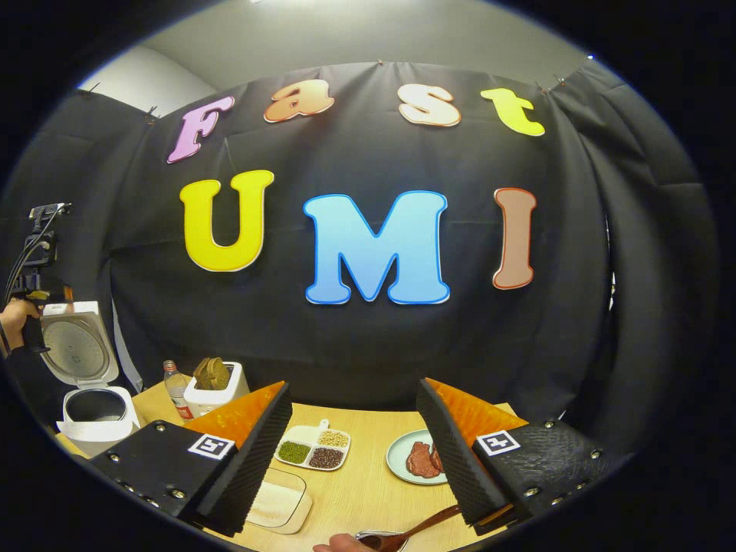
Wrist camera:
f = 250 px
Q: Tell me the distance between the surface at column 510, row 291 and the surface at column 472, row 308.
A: approx. 12.4 cm
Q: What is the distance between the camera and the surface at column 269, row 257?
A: approx. 58.7 cm
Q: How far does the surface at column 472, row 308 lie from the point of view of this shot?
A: approx. 57.8 cm
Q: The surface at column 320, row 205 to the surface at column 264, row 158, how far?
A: approx. 24.9 cm
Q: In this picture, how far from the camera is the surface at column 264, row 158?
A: approx. 57.5 cm
